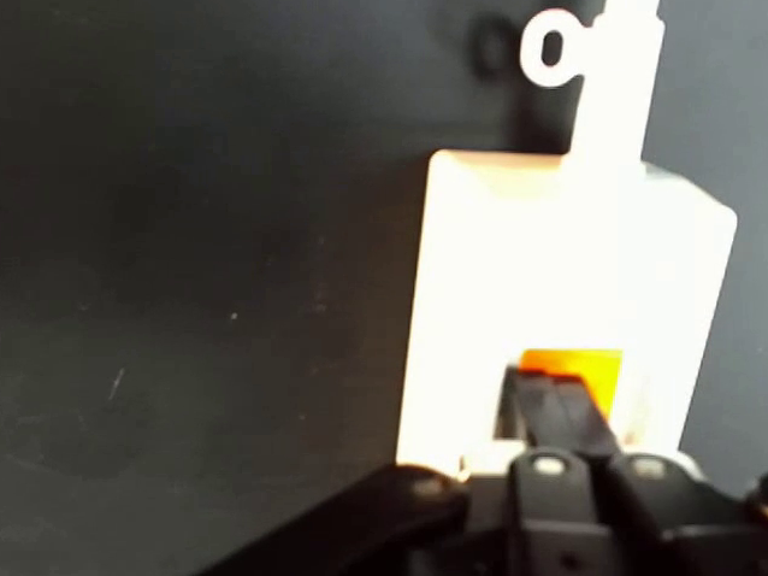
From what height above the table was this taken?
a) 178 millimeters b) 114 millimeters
a)
